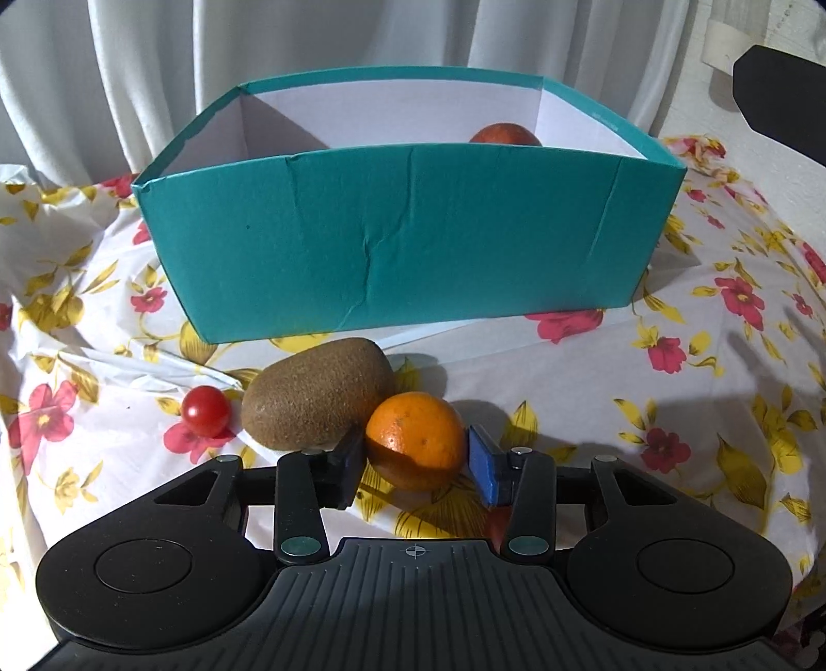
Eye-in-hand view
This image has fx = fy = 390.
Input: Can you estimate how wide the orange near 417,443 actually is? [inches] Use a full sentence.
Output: The width across the orange near 417,443 works out to 1.4 in.
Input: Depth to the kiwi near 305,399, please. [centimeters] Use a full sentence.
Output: Measured from the camera, the kiwi near 305,399 is 15.2 cm away.
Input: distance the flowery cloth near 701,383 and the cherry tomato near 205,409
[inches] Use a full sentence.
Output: Between the flowery cloth near 701,383 and the cherry tomato near 205,409, the distance is 11.4 in.
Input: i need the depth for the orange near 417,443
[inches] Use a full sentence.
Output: Measured from the camera, the orange near 417,443 is 5.0 in away.
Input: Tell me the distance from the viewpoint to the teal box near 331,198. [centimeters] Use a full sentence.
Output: In camera coordinates, the teal box near 331,198 has a depth of 15.3 cm.
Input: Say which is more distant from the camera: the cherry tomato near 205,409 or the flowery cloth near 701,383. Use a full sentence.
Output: Out of the cherry tomato near 205,409 and the flowery cloth near 701,383, the one further from the camera is the flowery cloth.
